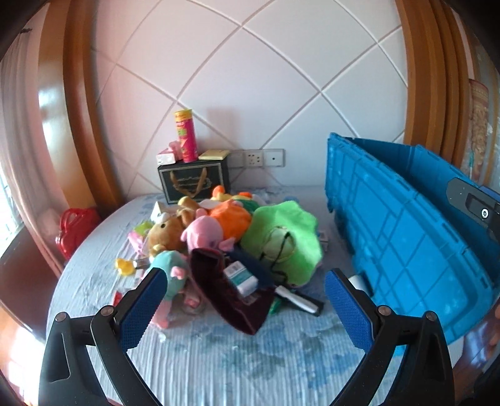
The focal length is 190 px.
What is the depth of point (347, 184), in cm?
40.8
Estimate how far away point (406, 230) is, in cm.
20.3
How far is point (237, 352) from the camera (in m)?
0.316
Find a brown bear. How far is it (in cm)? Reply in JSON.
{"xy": [165, 231], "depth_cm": 43.7}
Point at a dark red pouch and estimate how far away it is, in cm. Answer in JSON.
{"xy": [231, 296], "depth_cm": 32.4}
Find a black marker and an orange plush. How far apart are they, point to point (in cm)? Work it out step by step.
Black marker: pixel (300, 301), depth ≈ 32.4 cm
Orange plush: pixel (231, 218), depth ≈ 46.9 cm
Gap across the image ≈ 20.5 cm
Depth gap = 46.9 − 32.4 = 14.5 cm
Total distance = √(gap across the image² + depth gap²) = √(20.5² + 14.5²) = 25.1 cm
